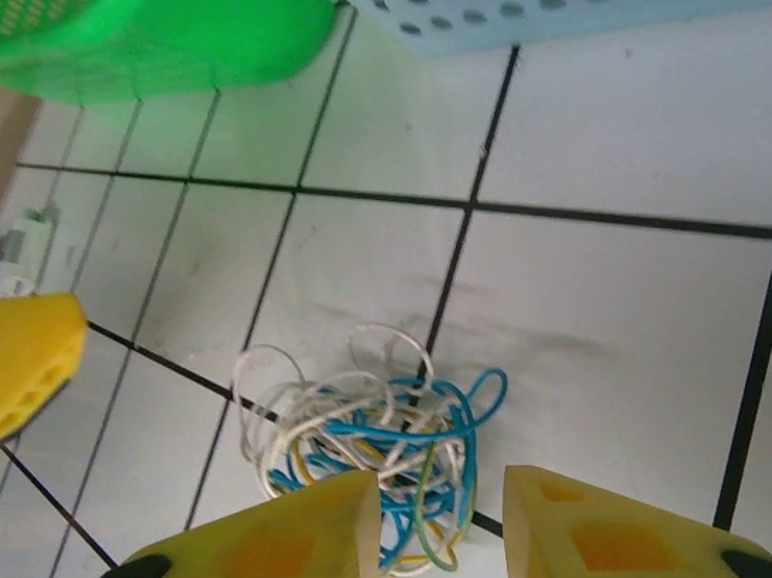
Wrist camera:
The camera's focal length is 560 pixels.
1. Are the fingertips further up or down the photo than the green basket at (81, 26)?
down
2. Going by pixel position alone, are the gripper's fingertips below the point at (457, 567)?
no
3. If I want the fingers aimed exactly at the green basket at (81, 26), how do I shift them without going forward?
left by 5.1 inches; up by 2.7 inches
